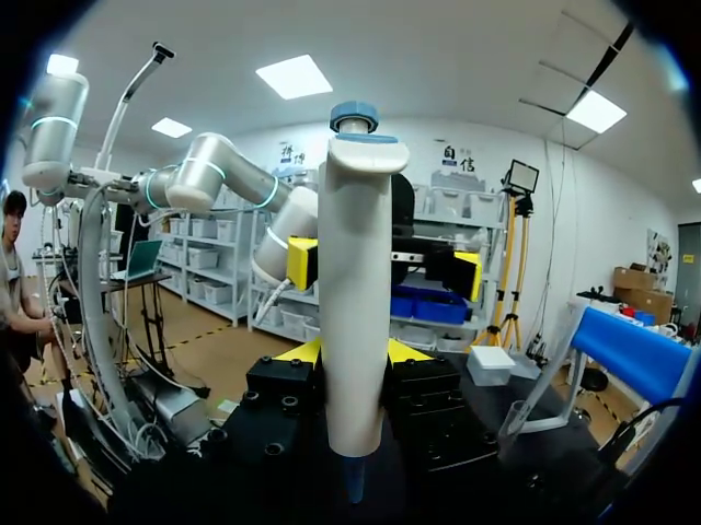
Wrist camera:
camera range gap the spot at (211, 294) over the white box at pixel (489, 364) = 2.0 metres
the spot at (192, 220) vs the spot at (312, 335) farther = the spot at (192, 220)
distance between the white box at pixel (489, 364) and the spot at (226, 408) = 1.5 metres
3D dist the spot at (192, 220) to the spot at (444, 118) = 3.6 metres
